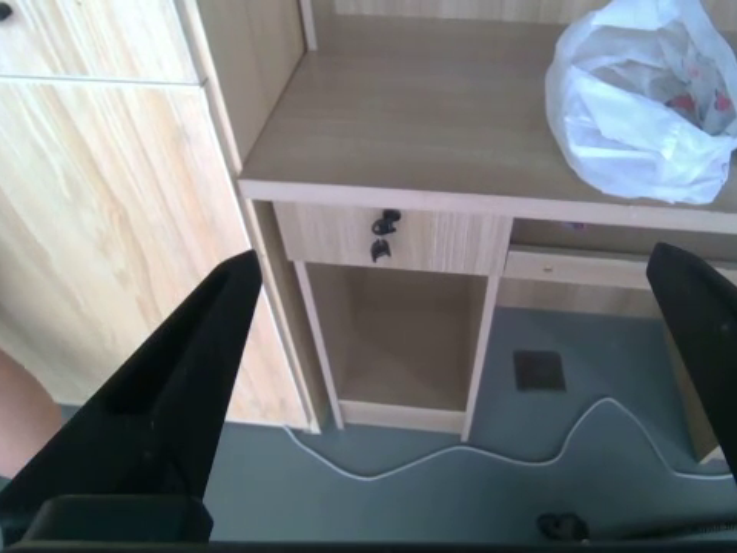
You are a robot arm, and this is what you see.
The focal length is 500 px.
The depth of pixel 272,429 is 1049 millimeters.
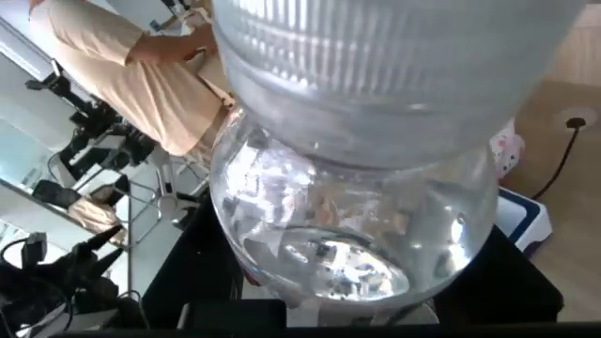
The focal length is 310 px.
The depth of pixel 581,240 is 400 millimeters.
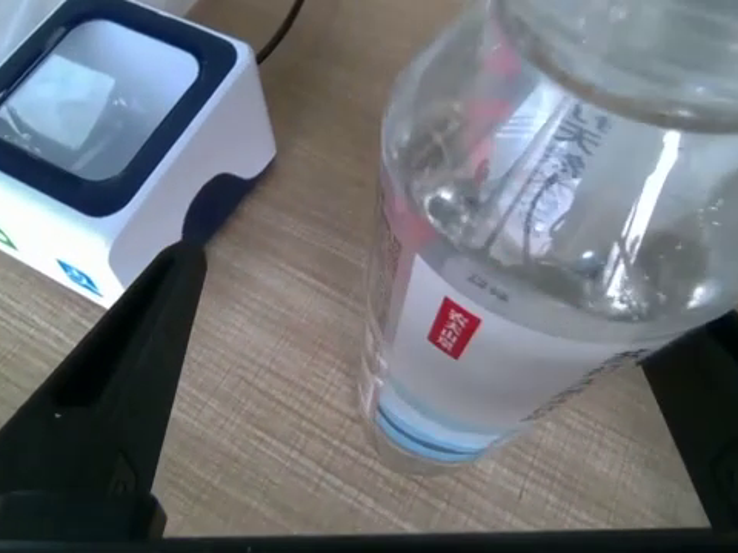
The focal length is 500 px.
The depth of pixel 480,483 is 189 millimeters.
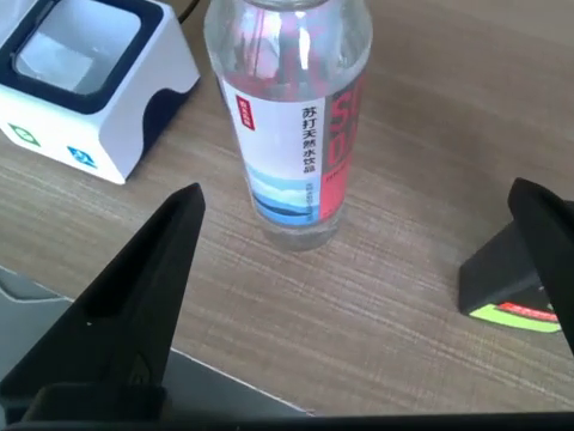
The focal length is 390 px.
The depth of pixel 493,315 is 215 millimeters.
